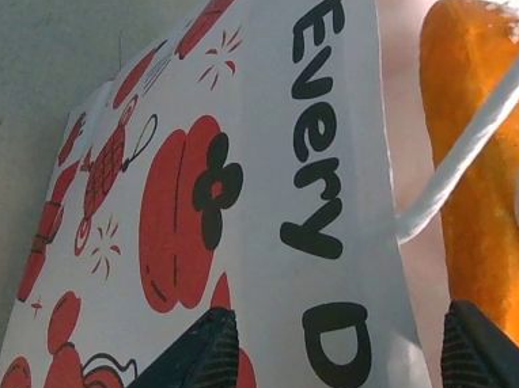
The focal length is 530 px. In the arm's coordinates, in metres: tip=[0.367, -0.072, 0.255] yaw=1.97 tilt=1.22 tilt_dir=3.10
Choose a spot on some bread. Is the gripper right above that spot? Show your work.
Bread: at (473, 38)
Where the gripper would land: (341, 330)
Gap right in the image ≈ 0.035 m
Gap up in the image ≈ 0.082 m
Image right, in the arm's axes = (cos(yaw), sin(yaw)) = (cos(1.97), sin(1.97)) = (-0.389, 0.921)
Image up, in the arm's axes = (-sin(yaw), cos(yaw)) = (-0.921, -0.389)
Move = gap right · image right + gap up · image up = 0.035 · (-0.389, 0.921) + 0.082 · (-0.921, -0.389) = (-0.089, 0.000) m
Target = tip + move = (0.367, -0.072) + (-0.089, 0.000) = (0.278, -0.072) m
Distance to move = √((-0.089)² + 0.000²) = 0.089 m
Lined up (within 0.02 m)? 0.089 ≥ 0.02, so no
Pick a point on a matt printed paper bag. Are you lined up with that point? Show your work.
Matt printed paper bag: at (222, 174)
Where the gripper would land: (341, 330)
Gap right in the image ≈ -0.001 m
Gap up in the image ≈ 0.046 m
Image right, in the arm's axes = (cos(yaw), sin(yaw)) = (cos(1.97), sin(1.97)) = (-0.389, 0.921)
Image up, in the arm's axes = (-sin(yaw), cos(yaw)) = (-0.921, -0.389)
Move = gap right · image right + gap up · image up = -0.001 · (-0.389, 0.921) + 0.046 · (-0.921, -0.389) = (-0.042, -0.019) m
Target = tip + move = (0.367, -0.072) + (-0.042, -0.019) = (0.325, -0.091) m
Distance to move = √((-0.042)² + (-0.019)²) = 0.046 m
Lined up (within 0.02 m)? 0.046 ≥ 0.02, so no
